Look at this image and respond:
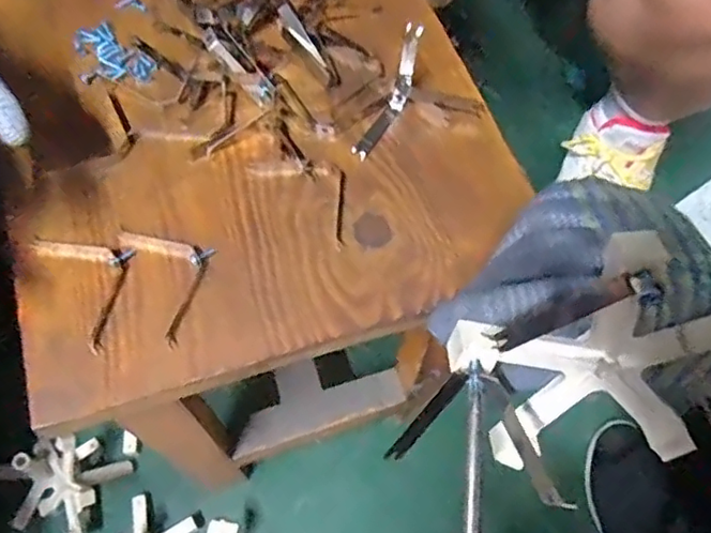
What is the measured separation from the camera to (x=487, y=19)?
99.2 centimetres

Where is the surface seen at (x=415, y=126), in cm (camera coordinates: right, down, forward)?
(3.8, -8.7, 40.3)

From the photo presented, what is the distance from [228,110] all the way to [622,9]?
347 millimetres

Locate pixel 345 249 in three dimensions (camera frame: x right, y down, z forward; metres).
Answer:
(-0.006, -0.009, 0.363)

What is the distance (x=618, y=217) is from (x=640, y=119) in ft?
1.868

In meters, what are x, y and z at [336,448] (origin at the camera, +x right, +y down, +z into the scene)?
(-0.021, 0.205, 0.723)

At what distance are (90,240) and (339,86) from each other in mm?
179

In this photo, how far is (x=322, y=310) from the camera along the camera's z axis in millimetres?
346

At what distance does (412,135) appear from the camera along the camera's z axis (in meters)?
0.400

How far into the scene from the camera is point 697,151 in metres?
1.118

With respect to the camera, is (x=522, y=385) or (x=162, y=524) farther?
(x=162, y=524)

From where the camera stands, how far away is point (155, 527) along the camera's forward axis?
2.194ft

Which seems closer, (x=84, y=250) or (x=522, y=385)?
(x=522, y=385)

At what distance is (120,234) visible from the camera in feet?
1.178

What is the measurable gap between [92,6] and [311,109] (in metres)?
0.172

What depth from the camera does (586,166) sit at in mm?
800

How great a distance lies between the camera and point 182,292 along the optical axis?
1.145ft

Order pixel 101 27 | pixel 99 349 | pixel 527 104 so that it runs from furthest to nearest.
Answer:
pixel 527 104 → pixel 101 27 → pixel 99 349

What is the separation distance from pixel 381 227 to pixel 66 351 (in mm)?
181

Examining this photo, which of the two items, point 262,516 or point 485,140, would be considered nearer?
point 485,140

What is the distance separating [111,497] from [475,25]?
813 mm

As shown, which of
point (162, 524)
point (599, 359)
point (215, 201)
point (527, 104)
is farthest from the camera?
point (527, 104)

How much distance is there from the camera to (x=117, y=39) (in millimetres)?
420
